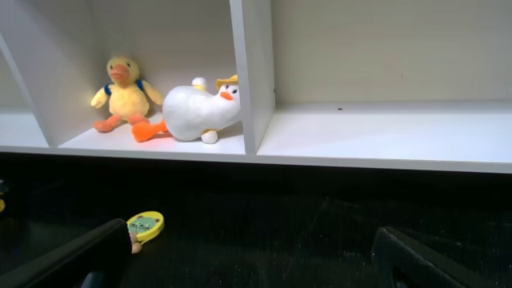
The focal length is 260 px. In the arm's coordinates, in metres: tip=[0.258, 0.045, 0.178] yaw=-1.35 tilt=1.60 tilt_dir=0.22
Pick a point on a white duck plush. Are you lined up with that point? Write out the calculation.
White duck plush: at (201, 113)
Where the gripper would land, going straight down: below the picture
Gap right in the picture ~ -0.076 m
Gap up in the picture ~ 0.238 m
Picture right, in the arm's axes = (cos(yaw), sin(yaw)) = (cos(-1.35), sin(-1.35)) = (0.219, -0.976)
Picture up, in the arm's axes = (-sin(yaw), cos(yaw)) = (0.976, 0.219)
Move = gap right * picture right + gap up * picture up = -0.076 * (0.219, -0.976) + 0.238 * (0.976, 0.219) = (0.216, 0.126) m
Target = tip + move = (0.258, 0.045) + (0.216, 0.126) = (0.474, 0.171) m
Length of the move = sqrt(0.216**2 + 0.126**2) = 0.250 m
Lined up (within 0.02 m)? 0.250 >= 0.02, so no
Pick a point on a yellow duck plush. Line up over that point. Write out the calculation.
Yellow duck plush: at (122, 92)
Where the gripper would land, going straight down: below the picture
Gap right in the picture ~ -0.230 m
Gap up in the picture ~ 0.349 m
Picture right, in the arm's axes = (cos(yaw), sin(yaw)) = (cos(-1.35), sin(-1.35)) = (0.219, -0.976)
Picture up, in the arm's axes = (-sin(yaw), cos(yaw)) = (0.976, 0.219)
Move = gap right * picture right + gap up * picture up = -0.230 * (0.219, -0.976) + 0.349 * (0.976, 0.219) = (0.290, 0.301) m
Target = tip + move = (0.258, 0.045) + (0.290, 0.301) = (0.548, 0.346) m
Length of the move = sqrt(0.290**2 + 0.301**2) = 0.418 m
Lined up before moving (within 0.02 m)? 0.418 >= 0.02, so no
